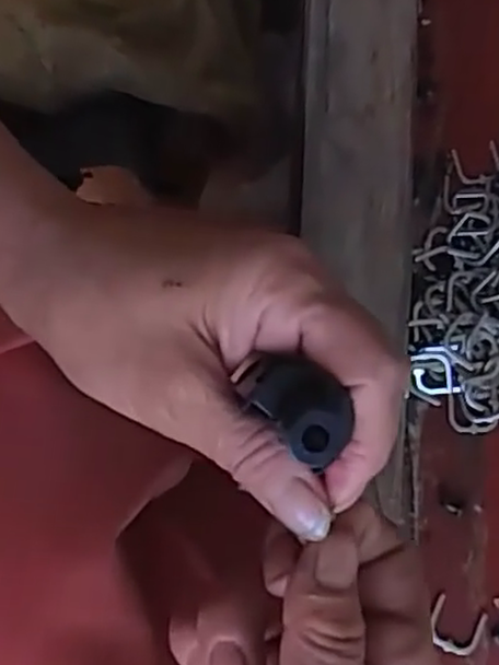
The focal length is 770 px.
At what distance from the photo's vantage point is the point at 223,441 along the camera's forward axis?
7.58 inches

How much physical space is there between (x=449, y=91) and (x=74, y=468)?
0.711 feet

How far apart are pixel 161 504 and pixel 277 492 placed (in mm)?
220

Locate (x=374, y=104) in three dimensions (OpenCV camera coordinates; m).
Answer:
(0.048, -0.088, 0.292)

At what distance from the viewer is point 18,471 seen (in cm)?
29.1

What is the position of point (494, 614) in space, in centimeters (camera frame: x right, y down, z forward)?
(8.7, 9.9, 27.6)

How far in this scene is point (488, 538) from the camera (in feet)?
0.92

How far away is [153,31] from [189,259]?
465 millimetres

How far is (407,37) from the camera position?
297mm

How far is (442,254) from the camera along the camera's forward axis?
0.968ft

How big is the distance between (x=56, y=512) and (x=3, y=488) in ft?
0.08

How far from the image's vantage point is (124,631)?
0.31 m

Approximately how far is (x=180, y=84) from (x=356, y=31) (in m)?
0.30

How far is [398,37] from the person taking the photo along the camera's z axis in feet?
0.97

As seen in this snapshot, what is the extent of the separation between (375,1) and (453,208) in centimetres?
8.7

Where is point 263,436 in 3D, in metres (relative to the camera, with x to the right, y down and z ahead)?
(0.004, 0.025, 0.192)

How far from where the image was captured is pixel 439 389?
0.29 metres

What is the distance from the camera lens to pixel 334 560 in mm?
192
